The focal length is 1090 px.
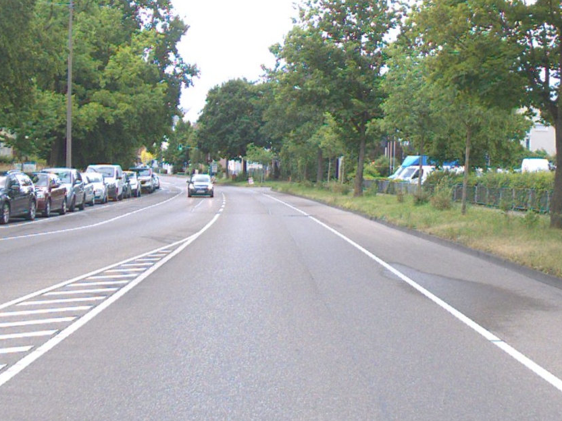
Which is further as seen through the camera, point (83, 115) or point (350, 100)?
point (83, 115)

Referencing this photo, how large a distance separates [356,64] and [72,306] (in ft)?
139

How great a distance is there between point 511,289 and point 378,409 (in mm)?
8295

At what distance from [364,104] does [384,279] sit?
39025mm

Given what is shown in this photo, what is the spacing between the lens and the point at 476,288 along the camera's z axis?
49.7 feet

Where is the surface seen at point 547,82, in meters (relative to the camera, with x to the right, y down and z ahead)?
(6.26, -2.87, 25.45)

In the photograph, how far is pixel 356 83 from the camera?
56343mm

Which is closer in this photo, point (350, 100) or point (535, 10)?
point (535, 10)

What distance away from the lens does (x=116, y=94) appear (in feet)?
250

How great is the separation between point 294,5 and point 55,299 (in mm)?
46709

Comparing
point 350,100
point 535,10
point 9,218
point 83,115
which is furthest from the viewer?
point 83,115

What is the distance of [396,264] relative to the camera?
62.4ft

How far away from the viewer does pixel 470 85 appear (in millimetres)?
23786

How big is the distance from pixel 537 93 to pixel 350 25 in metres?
32.7

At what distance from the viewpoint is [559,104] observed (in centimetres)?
2506

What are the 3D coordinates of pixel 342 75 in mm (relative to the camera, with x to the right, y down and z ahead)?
(3246, -6802, 57465)

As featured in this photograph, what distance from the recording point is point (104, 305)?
1275 centimetres

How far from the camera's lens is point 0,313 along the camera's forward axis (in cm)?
1219

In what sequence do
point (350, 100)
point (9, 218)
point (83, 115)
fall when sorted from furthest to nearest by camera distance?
point (83, 115) → point (350, 100) → point (9, 218)

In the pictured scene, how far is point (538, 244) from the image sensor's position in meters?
20.1

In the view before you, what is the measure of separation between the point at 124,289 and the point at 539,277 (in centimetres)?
635

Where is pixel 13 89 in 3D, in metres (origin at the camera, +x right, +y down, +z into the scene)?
(-10.53, -4.56, 43.00)
